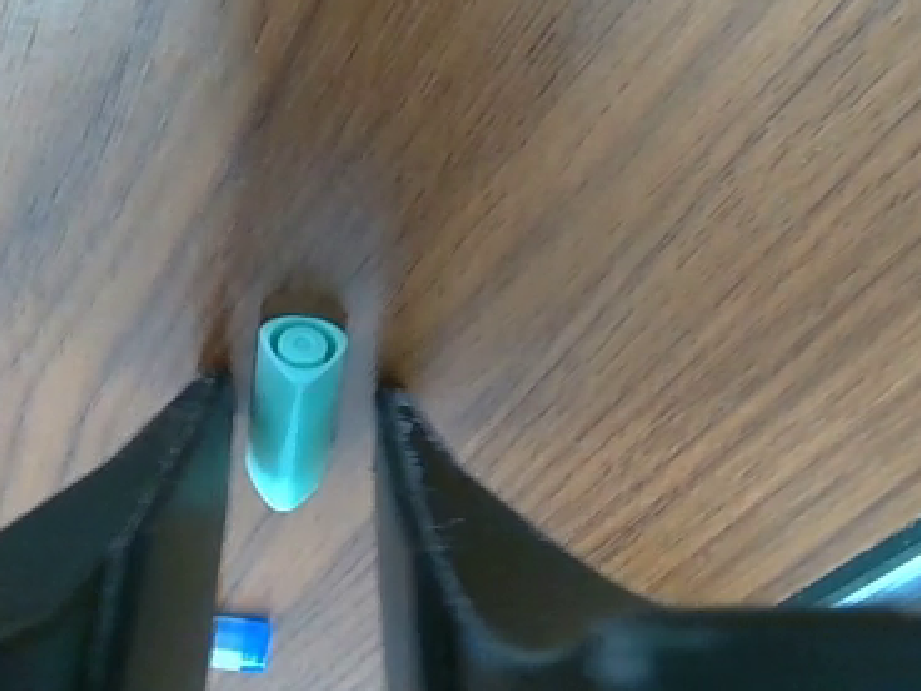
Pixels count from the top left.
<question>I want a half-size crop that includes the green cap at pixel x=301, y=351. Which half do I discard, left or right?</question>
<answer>right</answer>
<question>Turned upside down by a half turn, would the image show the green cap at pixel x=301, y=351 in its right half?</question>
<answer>yes</answer>
